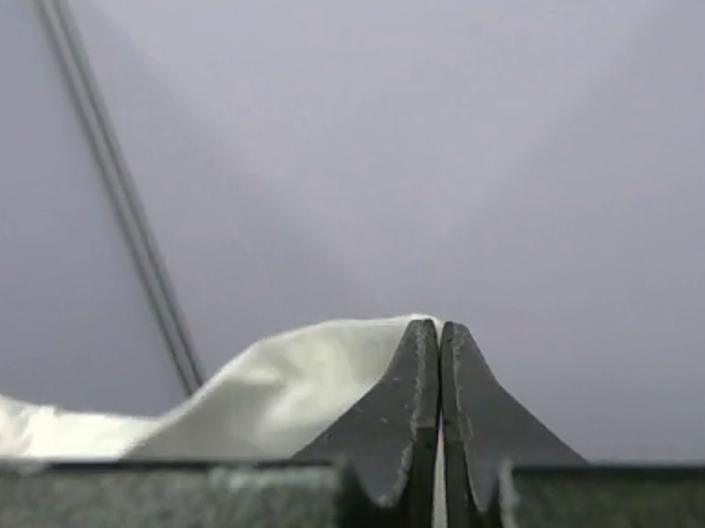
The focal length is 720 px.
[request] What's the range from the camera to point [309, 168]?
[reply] 951 mm
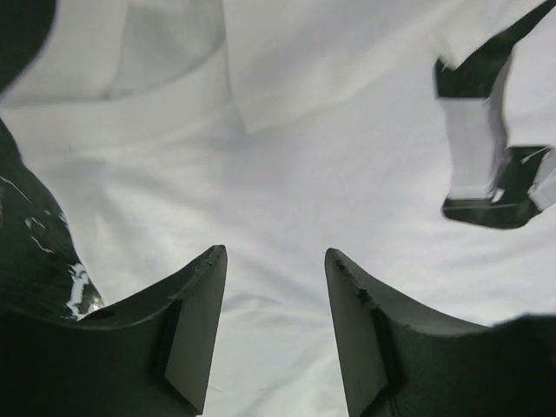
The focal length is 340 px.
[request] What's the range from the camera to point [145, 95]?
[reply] 161 mm
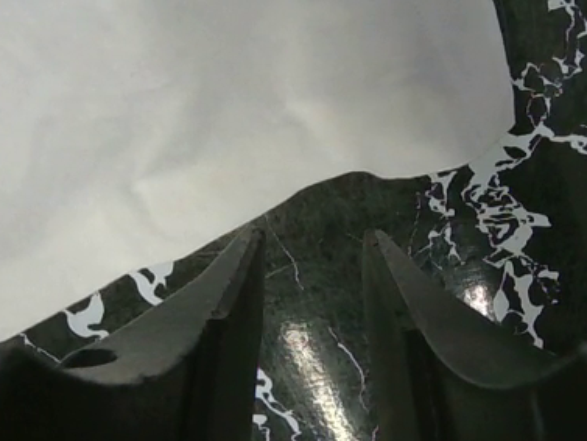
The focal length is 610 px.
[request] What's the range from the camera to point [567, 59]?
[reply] 187 mm
